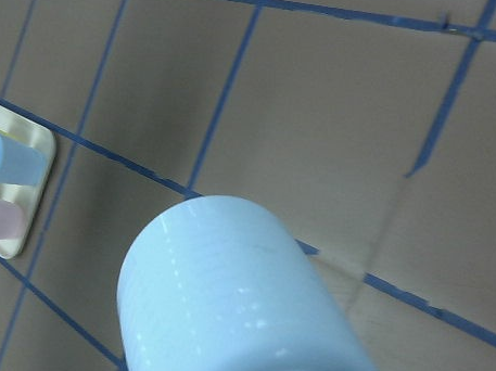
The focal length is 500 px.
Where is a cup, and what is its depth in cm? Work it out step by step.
Pixel: (4, 161)
Opposite edges: (3, 183), (16, 140)
Size in the image = √((16 − 3)² + (183 − 140)²) = 45 px
Actual size ≈ 6.6 cm
Depth = focal length × actual size ÷ size in the image = 500 × 6.6 ÷ 45 = 73.3 cm
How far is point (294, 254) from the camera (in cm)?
14.1
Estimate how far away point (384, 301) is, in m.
0.460
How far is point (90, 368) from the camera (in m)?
0.679
